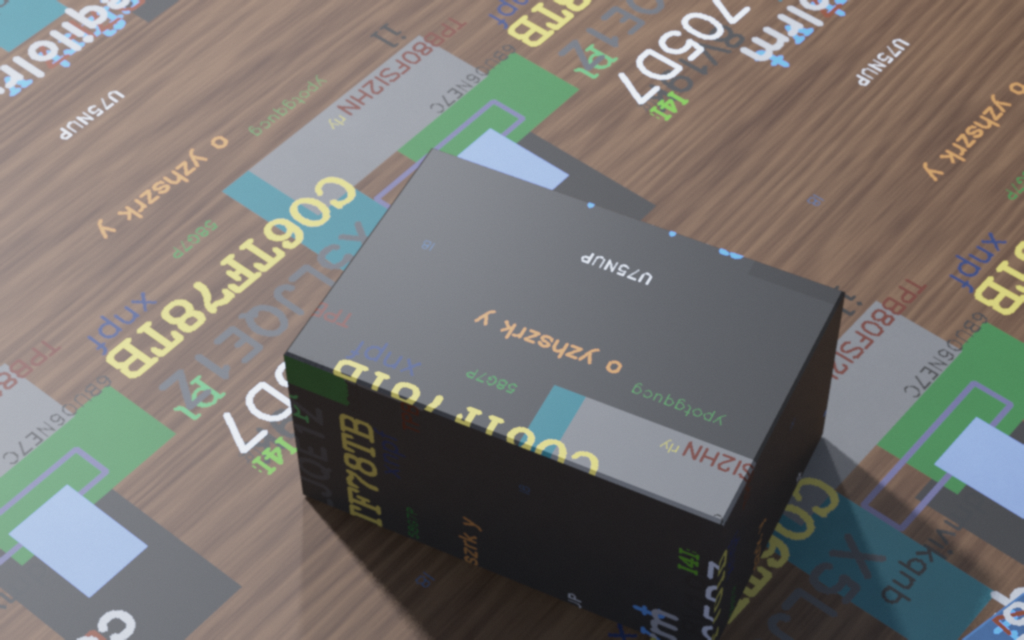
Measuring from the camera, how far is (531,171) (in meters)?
0.664

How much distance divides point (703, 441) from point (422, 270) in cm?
8.6

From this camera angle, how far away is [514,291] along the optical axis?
0.555 m

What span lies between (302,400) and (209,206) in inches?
4.76

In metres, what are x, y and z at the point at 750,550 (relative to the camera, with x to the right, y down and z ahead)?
(0.059, 0.057, 0.556)

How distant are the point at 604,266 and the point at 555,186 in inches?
4.10

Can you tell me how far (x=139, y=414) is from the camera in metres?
0.607

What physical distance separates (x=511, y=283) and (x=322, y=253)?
0.340 ft

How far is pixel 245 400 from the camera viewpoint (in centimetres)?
60.9

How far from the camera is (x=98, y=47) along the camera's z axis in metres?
0.701

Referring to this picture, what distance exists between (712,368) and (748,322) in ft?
0.056

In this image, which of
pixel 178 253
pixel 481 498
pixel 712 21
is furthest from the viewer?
pixel 712 21

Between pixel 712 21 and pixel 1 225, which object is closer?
pixel 1 225

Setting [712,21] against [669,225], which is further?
[712,21]

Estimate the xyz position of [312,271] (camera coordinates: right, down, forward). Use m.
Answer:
(-0.057, -0.014, 0.639)

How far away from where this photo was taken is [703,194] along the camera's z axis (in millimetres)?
657

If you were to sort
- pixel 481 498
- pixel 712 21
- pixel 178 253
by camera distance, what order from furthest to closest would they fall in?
pixel 712 21 → pixel 178 253 → pixel 481 498

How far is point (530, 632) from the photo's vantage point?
1.840 feet

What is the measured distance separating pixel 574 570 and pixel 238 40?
23.5 cm

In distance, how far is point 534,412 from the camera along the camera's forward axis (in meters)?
0.530

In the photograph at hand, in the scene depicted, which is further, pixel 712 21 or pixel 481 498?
pixel 712 21

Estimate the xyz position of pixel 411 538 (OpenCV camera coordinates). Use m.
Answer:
(-0.026, 0.056, 0.578)

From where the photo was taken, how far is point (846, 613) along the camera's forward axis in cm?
56.3
